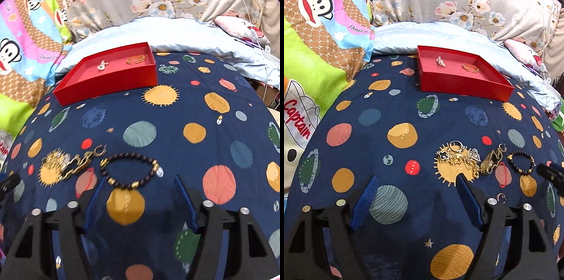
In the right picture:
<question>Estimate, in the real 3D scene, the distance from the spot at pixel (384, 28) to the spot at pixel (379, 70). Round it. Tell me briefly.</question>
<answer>Around 0.66 m, point to point.</answer>
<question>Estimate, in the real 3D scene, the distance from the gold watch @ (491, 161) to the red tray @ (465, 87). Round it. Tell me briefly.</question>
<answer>Around 0.17 m, point to point.</answer>
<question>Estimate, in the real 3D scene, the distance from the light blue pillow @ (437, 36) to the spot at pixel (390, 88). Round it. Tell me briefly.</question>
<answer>Around 0.56 m, point to point.</answer>
